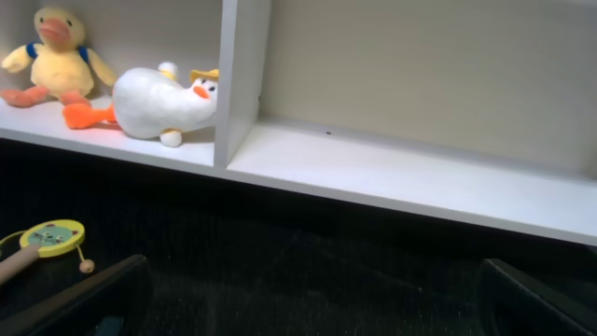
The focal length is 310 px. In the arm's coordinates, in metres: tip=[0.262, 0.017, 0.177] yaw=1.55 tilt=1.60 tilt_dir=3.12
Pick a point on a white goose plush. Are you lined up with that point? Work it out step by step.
White goose plush: at (164, 103)
Where the gripper would land if lowered vertically: below the picture
Gap right in the picture ~ -0.138 m
Gap up in the picture ~ 0.232 m
Picture right, in the arm's axes = (cos(yaw), sin(yaw)) = (cos(1.55), sin(1.55)) = (0.021, 1.000)
Picture up, in the arm's axes = (-sin(yaw), cos(yaw)) = (-1.000, 0.021)
Move = gap right * picture right + gap up * picture up = -0.138 * (0.021, 1.000) + 0.232 * (-1.000, 0.021) = (-0.235, -0.133) m
Target = tip + move = (0.262, 0.017) + (-0.235, -0.133) = (0.027, -0.116) m
Length of the move = sqrt((-0.235)**2 + (-0.133)**2) = 0.270 m
Lined up (within 0.02 m)? 0.270 >= 0.02, so no
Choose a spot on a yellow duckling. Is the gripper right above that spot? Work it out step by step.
Yellow duckling: at (47, 51)
Where the gripper would land if lowered vertically: below the picture
Gap right in the picture ~ -0.315 m
Gap up in the picture ~ 0.319 m
Picture right, in the arm's axes = (cos(yaw), sin(yaw)) = (cos(1.55), sin(1.55)) = (0.021, 1.000)
Picture up, in the arm's axes = (-sin(yaw), cos(yaw)) = (-1.000, 0.021)
Move = gap right * picture right + gap up * picture up = -0.315 * (0.021, 1.000) + 0.319 * (-1.000, 0.021) = (-0.326, -0.308) m
Target = tip + move = (0.262, 0.017) + (-0.326, -0.308) = (-0.064, -0.291) m
Length of the move = sqrt((-0.326)**2 + (-0.308)**2) = 0.448 m
Lined up (within 0.02 m)? 0.448 >= 0.02, so no
